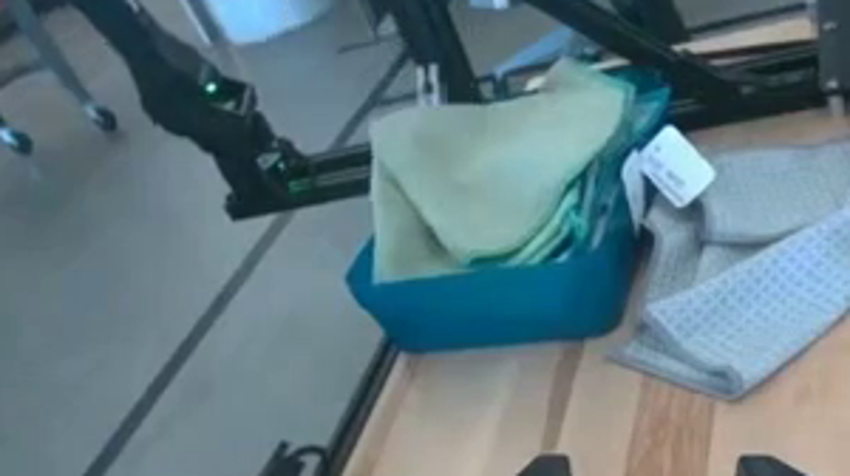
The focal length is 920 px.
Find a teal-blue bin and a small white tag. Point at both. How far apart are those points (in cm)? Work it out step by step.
Teal-blue bin: at (500, 307), depth ≈ 59.0 cm
Small white tag: at (670, 160), depth ≈ 61.7 cm
Difference across the image ≈ 15.0 cm
Depth difference = 61.7 − 59.0 = 2.7 cm
Distance = √(difference across the image² + depth difference²) = √(15.0² + 2.7²) = 15.2 cm
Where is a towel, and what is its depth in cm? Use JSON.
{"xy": [777, 250], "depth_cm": 54.5}
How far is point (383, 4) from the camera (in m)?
0.738
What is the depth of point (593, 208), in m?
0.603
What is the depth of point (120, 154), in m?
4.066
